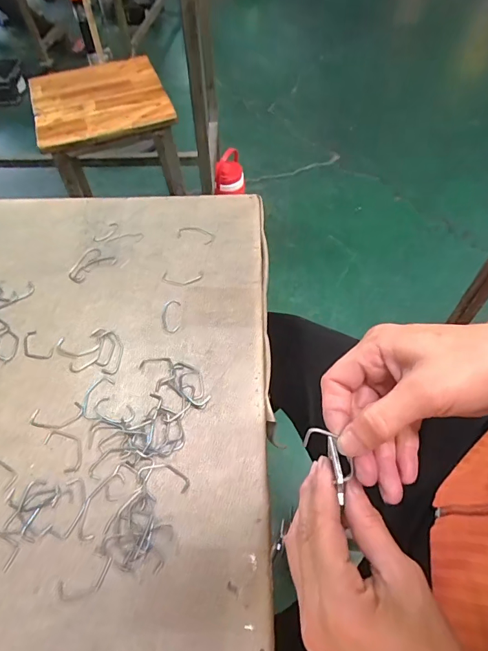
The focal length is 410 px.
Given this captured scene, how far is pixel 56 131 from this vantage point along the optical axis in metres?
0.874

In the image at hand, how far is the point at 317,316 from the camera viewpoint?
1.367 m

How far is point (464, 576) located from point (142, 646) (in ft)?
0.672

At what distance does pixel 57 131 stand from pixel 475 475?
3.144 feet

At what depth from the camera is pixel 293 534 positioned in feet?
0.784

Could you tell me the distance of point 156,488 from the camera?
308 mm

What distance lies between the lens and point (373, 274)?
147.4 centimetres

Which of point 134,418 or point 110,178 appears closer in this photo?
point 134,418

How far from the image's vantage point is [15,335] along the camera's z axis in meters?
0.387

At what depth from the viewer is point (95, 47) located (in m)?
1.626

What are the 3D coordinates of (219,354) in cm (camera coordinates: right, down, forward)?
(-2.2, 2.6, 37.1)

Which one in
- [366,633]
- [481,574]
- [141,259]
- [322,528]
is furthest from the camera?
[141,259]

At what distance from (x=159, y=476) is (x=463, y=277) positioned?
59.33 inches

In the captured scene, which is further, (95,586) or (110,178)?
(110,178)

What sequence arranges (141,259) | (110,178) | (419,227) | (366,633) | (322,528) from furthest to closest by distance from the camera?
(110,178)
(419,227)
(141,259)
(322,528)
(366,633)

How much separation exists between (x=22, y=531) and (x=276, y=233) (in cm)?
131.2

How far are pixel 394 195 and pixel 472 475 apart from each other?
1.541 meters

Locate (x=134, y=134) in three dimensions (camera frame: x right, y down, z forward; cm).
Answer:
(-23.0, -40.3, 87.0)

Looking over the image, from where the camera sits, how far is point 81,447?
1.072 feet

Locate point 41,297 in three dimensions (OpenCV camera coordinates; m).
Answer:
(-0.201, -0.028, 0.409)

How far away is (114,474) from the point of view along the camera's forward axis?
12.36 inches

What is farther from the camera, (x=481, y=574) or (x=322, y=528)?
(x=481, y=574)

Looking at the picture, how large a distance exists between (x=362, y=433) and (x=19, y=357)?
1.012 ft
